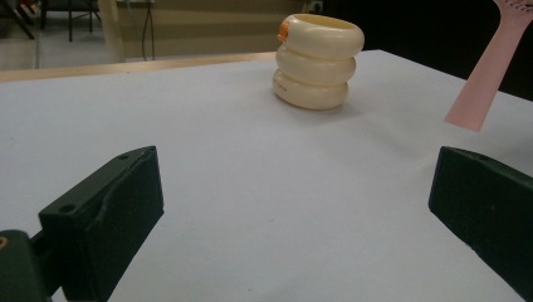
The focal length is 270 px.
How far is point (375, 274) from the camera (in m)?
0.171
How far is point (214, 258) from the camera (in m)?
0.167
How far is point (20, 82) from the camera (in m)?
0.315
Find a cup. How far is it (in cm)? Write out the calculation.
Location: (318, 61)
Edge pixels: (277, 52), (354, 71)
Size in pixels = sqrt((354 - 277)^2 + (71 - 52)^2) = 79 px
True size ≈ 9.7 cm
Distance = focal length * true size / size in pixels = 270 * 9.7 / 79 = 33.2 cm
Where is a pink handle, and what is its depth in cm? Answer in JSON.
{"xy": [487, 69], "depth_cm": 24.1}
